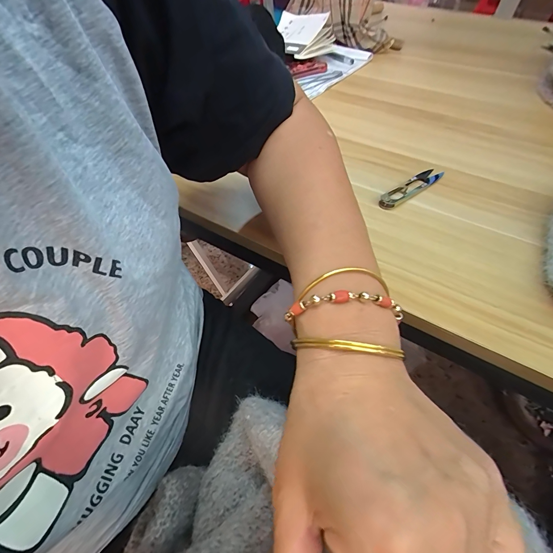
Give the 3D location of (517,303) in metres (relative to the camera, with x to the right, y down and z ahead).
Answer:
(0.199, 0.022, 0.262)

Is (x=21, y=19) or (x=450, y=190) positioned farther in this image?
(x=450, y=190)

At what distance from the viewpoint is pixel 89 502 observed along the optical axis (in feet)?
0.628

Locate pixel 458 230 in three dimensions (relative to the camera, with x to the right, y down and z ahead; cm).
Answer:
(18.1, -4.5, 31.5)

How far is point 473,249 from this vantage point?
30.1cm

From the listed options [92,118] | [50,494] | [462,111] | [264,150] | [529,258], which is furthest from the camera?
[462,111]

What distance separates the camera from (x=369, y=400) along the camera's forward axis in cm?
13.6

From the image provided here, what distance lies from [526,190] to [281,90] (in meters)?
0.309

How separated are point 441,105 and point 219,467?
1.936ft

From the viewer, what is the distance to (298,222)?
0.662 ft

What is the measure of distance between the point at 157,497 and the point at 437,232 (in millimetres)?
352

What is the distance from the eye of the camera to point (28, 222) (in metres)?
0.131

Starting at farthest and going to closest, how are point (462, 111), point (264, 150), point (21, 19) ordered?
1. point (462, 111)
2. point (264, 150)
3. point (21, 19)

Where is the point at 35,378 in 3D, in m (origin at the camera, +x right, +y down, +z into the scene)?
(-0.112, 0.047, 0.148)

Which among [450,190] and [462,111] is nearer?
[450,190]

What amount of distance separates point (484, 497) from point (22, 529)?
0.219 meters

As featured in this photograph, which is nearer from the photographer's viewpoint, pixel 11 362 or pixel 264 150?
pixel 11 362

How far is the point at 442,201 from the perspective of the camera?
345 mm

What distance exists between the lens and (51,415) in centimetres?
16.0

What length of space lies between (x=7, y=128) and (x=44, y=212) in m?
0.032

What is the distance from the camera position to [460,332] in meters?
0.246

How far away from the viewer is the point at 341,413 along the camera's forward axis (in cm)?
13.3

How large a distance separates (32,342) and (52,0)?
0.448 ft
